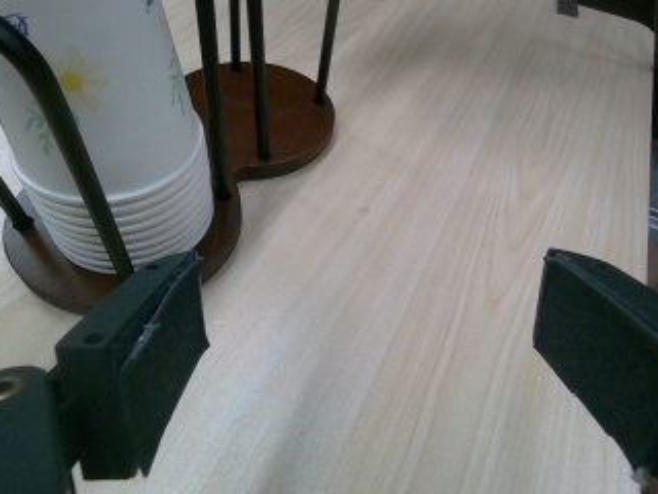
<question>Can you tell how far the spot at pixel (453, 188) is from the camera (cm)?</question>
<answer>Its depth is about 26.3 centimetres.</answer>
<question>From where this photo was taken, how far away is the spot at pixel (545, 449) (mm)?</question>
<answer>Roughly 174 millimetres from the viewpoint.</answer>
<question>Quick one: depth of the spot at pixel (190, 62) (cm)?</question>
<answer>About 31.9 centimetres from the camera.</answer>
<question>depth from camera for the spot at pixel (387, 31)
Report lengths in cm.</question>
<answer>It's 37.7 centimetres away.</answer>
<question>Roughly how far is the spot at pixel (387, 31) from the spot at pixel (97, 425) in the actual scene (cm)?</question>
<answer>I get 38.4 centimetres.</answer>
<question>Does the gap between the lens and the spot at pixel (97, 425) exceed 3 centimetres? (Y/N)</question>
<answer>Y</answer>
